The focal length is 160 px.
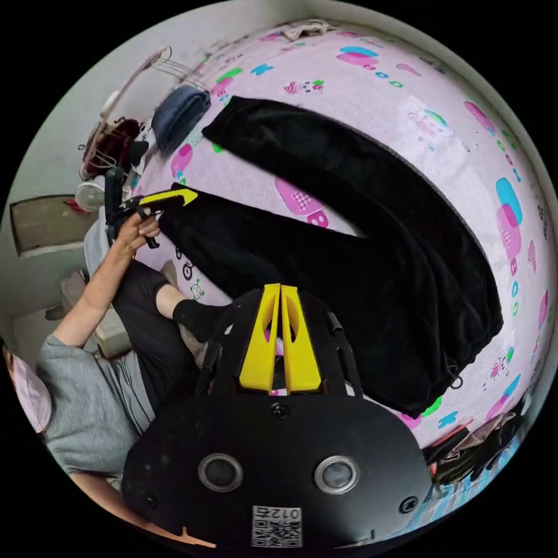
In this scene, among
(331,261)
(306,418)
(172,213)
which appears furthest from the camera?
(172,213)

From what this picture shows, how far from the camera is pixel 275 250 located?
43.3cm

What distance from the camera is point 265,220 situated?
0.435 meters

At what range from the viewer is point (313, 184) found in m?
0.371

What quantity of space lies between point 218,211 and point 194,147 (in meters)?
0.402

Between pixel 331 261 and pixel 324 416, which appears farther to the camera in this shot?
pixel 331 261

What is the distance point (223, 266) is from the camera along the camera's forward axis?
0.476 metres

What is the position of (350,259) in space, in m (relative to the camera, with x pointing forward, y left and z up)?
(0.371, -0.173, 0.060)

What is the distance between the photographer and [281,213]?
0.421 metres

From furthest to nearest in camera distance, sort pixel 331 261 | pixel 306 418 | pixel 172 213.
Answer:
pixel 172 213 → pixel 331 261 → pixel 306 418

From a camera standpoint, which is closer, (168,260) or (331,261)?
(331,261)

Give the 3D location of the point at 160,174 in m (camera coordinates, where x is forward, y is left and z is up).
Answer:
(0.600, 0.619, 0.576)

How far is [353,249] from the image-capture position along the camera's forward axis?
36.8 cm

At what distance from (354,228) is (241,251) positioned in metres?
0.313

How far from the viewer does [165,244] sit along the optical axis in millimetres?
598

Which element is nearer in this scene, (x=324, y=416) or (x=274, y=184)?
(x=324, y=416)

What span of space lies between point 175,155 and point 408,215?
979 mm

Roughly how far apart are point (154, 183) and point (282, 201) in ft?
2.497

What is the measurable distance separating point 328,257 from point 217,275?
1.090 feet

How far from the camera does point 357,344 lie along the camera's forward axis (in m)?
0.385

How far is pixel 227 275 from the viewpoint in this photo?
47.6 cm

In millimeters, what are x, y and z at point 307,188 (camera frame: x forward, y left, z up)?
(380, -76, 251)

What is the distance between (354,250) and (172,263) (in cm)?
66.3
